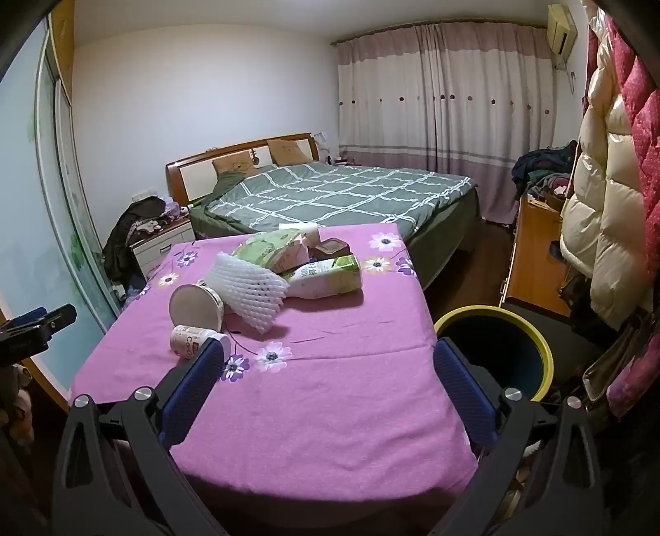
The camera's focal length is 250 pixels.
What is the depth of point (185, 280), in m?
0.517
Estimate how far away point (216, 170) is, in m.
2.233
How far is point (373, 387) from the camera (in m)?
0.261
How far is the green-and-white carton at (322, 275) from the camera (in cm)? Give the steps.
Real span ≈ 5.9 cm
Edges: (319, 261), (327, 296)
Apparent span = √((327 - 319)² + (296 - 261)²) = 36 px
Depth = focal length · real span / apparent span = 250 · 5.9 / 36 = 41.0 cm
